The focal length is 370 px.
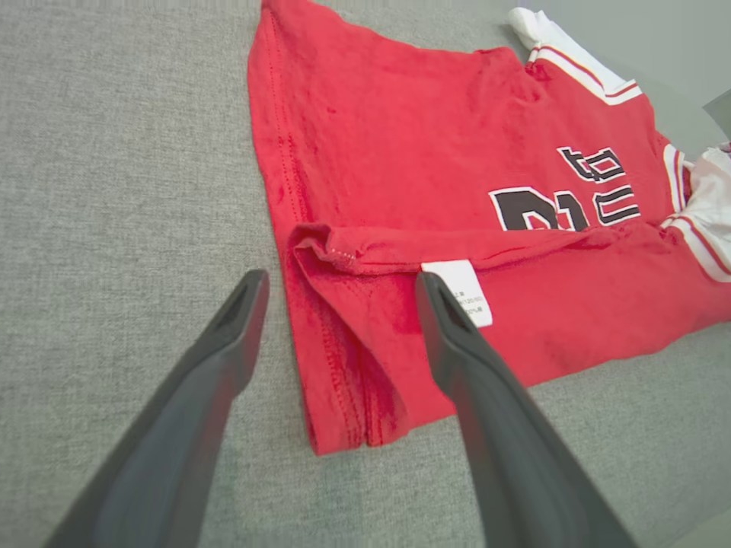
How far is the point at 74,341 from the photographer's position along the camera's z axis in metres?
0.12

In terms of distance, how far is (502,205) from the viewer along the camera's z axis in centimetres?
23.0

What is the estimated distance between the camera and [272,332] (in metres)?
0.15

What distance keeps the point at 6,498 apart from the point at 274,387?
90 millimetres

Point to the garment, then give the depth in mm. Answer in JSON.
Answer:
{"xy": [453, 197], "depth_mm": 216}

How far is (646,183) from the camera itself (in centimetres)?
31.5

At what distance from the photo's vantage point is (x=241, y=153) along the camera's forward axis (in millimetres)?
168

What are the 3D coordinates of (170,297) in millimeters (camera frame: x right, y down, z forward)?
(-75, 9, 136)

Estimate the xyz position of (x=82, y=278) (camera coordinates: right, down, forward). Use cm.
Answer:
(-10.3, 0.2, 12.5)

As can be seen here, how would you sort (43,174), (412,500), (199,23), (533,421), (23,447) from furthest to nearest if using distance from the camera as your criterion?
(199,23), (412,500), (43,174), (23,447), (533,421)

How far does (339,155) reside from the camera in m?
0.18

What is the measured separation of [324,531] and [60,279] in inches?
5.39

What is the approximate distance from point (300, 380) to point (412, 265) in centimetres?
6.9

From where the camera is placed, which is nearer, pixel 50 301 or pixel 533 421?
pixel 533 421

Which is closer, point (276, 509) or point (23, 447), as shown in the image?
point (23, 447)

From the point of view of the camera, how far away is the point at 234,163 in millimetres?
165

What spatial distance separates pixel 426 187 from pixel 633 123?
10.71 inches

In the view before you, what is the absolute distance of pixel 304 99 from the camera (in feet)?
0.60
